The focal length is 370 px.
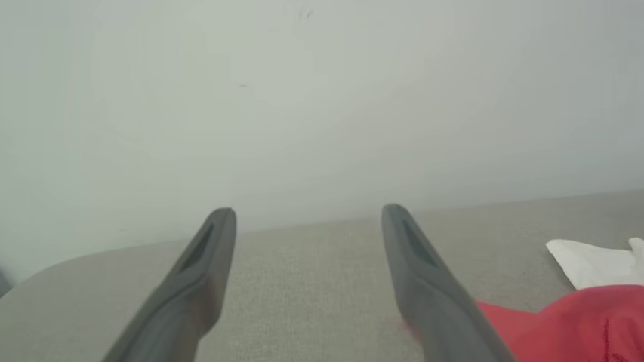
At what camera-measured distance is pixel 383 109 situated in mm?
595

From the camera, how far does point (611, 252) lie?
0.34 metres

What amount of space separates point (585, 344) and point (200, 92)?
0.56 meters

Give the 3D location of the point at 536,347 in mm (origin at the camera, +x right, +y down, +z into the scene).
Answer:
(127, 98, 210)

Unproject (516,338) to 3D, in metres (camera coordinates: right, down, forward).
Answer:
(0.119, 0.097, 0.220)

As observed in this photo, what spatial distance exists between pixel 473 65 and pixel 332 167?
274mm

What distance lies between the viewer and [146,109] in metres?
0.59

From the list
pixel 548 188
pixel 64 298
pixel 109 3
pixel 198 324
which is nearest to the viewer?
pixel 198 324

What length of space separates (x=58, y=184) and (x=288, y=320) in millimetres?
552

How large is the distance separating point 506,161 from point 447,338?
0.65 m

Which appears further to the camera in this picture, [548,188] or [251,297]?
[548,188]

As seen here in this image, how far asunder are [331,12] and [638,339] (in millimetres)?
507

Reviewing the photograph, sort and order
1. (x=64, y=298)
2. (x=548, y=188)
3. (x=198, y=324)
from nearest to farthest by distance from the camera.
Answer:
1. (x=198, y=324)
2. (x=64, y=298)
3. (x=548, y=188)

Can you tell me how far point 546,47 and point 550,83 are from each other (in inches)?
2.26

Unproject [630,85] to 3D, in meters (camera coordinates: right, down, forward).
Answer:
(0.511, -0.159, 0.591)

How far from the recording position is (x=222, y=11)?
21.10 inches

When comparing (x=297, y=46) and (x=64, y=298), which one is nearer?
(x=64, y=298)

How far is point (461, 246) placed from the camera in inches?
14.94

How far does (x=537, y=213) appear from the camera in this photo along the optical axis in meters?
0.43

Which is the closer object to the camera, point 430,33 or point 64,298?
point 64,298

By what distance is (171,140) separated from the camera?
23.96 inches

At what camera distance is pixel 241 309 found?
0.33 meters

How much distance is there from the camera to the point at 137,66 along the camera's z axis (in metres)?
0.56
